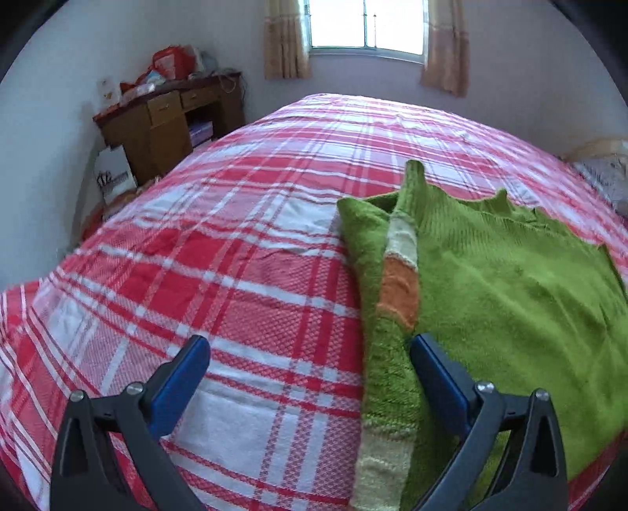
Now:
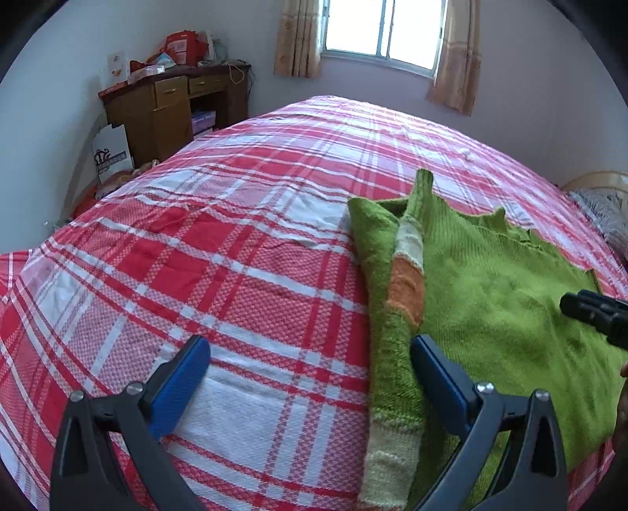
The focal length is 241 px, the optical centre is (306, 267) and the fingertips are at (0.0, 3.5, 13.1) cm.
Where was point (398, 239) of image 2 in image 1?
[388, 237]
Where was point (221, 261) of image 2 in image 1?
[212, 277]
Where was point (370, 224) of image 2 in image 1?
[360, 224]
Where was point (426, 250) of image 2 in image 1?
[420, 246]
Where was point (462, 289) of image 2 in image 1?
[463, 282]
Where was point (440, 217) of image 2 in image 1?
[437, 208]
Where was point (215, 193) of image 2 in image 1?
[206, 209]
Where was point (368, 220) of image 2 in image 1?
[358, 220]
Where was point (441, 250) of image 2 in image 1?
[438, 243]
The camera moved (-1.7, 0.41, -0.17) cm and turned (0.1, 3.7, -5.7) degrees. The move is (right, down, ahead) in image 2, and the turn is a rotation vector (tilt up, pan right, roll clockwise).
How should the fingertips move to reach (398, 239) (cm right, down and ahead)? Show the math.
Match in image 1: (388, 237)
Lens distortion: too large to triangulate
Depth ≈ 14.5 cm
Right of the camera ≈ 5.9 cm
Down from the camera ≈ -1.8 cm
From the fingertips = (right, down, depth) − fingertips = (5.9, -1.8, 14.5) − (0.0, 3.5, 13.1) = (5.9, -5.3, 1.4) cm
Between the fingers? no
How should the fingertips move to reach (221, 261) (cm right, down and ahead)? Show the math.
Match in image 1: (212, 277)
Lens distortion: small
With the camera's turn undone = (212, 277) rotated by (-0.1, -3.7, 5.7) degrees = (193, 267)
Shift in x = 193 − 221 = -28 px
Pixels from centre = 193 − 306 = -113 px
Depth = (focal length × move right − pixels from centre × move ahead) / shift = (241 × (-1.7) − (-113) × (-0.17)) / (-28) = (-409.7 − 19.21) / (-28) = -428.91 / (-28) = 15.3 cm
Right of the camera ≈ -5.7 cm
Down from the camera ≈ -0.4 cm
From the fingertips = (right, down, depth) − fingertips = (-5.7, -0.4, 15.3) − (0.0, 3.5, 13.1) = (-5.7, -3.9, 2.2) cm
Between the fingers? no
